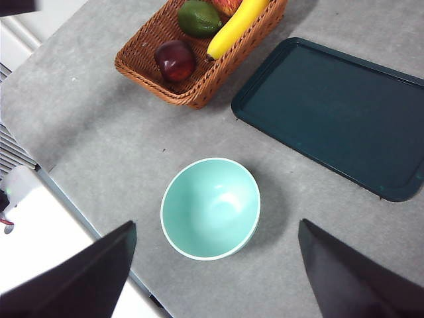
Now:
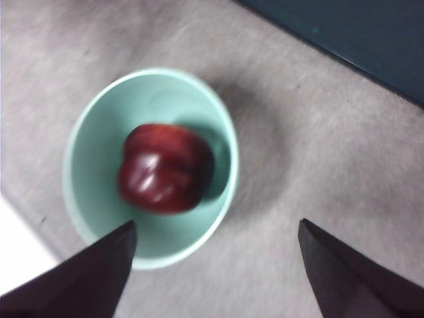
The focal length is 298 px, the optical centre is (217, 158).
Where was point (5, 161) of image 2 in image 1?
[99, 214]
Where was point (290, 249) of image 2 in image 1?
[290, 265]
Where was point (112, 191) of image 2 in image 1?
[182, 226]
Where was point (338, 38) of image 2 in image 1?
[311, 148]
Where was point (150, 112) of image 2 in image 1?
[208, 181]
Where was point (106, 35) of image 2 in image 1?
[177, 140]
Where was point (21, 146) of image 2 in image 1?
[112, 204]
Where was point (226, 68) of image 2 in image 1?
[250, 161]
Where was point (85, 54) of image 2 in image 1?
[163, 150]
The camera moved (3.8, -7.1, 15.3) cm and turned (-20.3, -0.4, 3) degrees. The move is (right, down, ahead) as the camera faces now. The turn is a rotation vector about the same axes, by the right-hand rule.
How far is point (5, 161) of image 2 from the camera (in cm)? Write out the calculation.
Same point in image 1: (99, 214)
Lens distortion: small
Corrected for the turn = (99, 214) rotated by (20.3, 0.4, -3) degrees = (102, 113)
Shift in x = 102 - 5 = 97 px
Pixels from centre = 102 - 217 = -115 px
Depth = (focal length * move right - pixels from centre * move ahead) / shift = (298 * 3.8 - (-115) * 15.3) / 97 = (1132.4 - (-1759.5)) / 97 = 2891.9 / 97 = 29.8 cm
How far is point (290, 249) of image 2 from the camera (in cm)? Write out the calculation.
Same point in image 1: (290, 265)
Lens distortion: small
Corrected for the turn = (290, 265) rotated by (20.3, 0.4, -3) degrees = (291, 152)
Shift in y = 152 - 249 = -97 px
Pixels from centre = 152 - 158 = -6 px
Depth = (focal length * move down - pixels from centre * move ahead) / shift = (298 * (-7.1) - (-6) * 15.3) / (-97) = (-2115.8 - (-91.8)) / (-97) = -2024 / (-97) = 20.9 cm
